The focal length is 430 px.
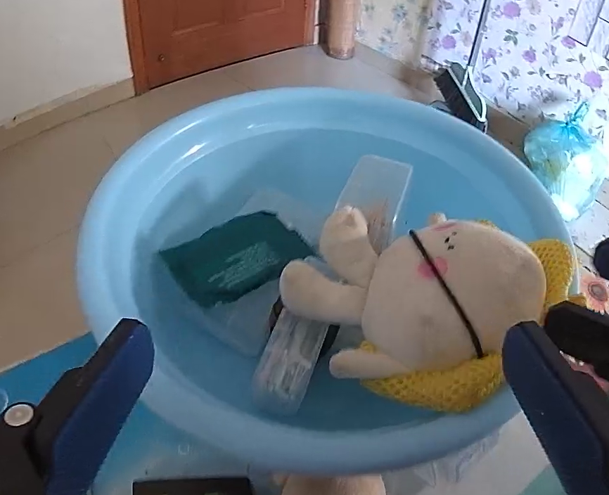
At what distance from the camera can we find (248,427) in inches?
5.33

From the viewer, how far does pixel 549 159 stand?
111.8cm

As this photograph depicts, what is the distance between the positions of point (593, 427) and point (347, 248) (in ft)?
0.472

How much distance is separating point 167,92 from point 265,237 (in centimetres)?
151.6

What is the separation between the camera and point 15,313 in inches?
34.36

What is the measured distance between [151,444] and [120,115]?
4.855ft

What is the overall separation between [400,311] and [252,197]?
167 mm

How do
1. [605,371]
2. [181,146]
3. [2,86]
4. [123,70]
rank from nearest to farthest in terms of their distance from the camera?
[605,371] < [181,146] < [2,86] < [123,70]

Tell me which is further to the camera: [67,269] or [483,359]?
[67,269]

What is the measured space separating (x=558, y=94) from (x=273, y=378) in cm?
144.0

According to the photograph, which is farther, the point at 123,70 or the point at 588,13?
the point at 123,70

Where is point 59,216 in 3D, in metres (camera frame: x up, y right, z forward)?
(0.072, -0.699, 1.089)

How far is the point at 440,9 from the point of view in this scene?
1.395 m

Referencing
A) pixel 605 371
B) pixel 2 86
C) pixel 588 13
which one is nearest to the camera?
pixel 605 371

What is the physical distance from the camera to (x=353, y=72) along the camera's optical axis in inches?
68.56

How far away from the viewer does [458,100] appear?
52.30 inches

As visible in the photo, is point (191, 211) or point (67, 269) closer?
point (191, 211)

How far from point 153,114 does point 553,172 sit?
1356mm

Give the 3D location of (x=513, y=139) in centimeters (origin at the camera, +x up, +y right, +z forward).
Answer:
(38.1, 76.3, 140.8)

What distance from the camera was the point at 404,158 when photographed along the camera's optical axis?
0.297 meters

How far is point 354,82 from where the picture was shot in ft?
5.513

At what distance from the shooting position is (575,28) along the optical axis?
103.2cm

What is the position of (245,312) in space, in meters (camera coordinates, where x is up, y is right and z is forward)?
(-0.036, -0.032, 0.233)
